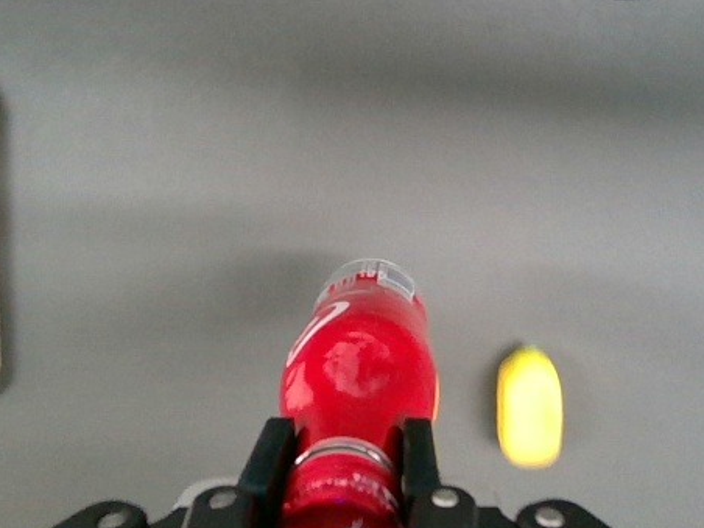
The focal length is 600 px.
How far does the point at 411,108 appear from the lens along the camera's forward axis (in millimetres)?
428

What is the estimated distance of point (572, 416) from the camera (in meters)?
0.474

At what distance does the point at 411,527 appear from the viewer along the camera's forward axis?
101 mm

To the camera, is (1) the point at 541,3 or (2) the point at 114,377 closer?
(1) the point at 541,3

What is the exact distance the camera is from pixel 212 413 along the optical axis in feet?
1.615

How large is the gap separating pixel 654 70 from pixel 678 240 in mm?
126

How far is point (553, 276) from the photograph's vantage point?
45.0 cm

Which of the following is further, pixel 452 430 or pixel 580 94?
pixel 452 430

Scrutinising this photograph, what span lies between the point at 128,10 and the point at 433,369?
1.211 ft

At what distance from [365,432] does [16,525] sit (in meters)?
0.514

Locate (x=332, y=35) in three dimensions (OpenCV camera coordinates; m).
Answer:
(-0.014, -0.162, 0.421)

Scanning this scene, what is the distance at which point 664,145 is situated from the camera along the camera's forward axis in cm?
42.3

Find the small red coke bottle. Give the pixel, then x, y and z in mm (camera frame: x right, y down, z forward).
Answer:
[354,371], at (1, 29, 164)

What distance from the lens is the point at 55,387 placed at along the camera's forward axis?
0.496m

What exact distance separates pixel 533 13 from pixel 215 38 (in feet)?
0.738

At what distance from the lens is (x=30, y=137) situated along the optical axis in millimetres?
451

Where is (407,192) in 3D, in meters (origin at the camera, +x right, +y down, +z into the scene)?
(0.041, -0.053, 0.443)

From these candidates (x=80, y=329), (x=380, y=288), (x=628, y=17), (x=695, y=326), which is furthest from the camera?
(x=80, y=329)
